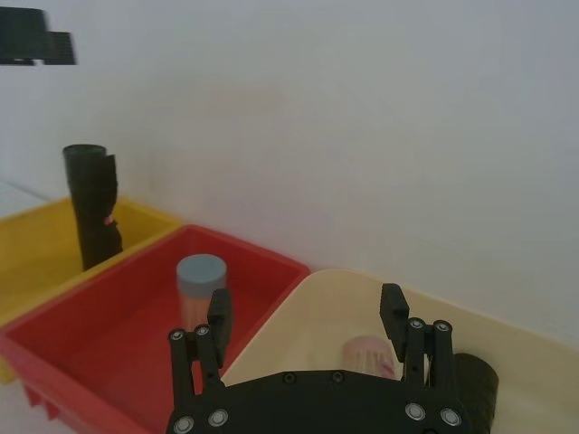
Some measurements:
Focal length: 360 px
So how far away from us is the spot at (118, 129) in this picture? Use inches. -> That's 20 in.
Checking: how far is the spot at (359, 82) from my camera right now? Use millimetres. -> It's roughly 342 mm from the lens.
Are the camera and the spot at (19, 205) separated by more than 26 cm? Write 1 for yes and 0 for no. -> 1
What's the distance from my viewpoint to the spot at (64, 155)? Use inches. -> The spot at (64, 155) sits about 15 in away.
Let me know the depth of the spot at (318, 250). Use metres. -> Around 0.43 m.
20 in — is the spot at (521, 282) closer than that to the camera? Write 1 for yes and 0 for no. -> 1
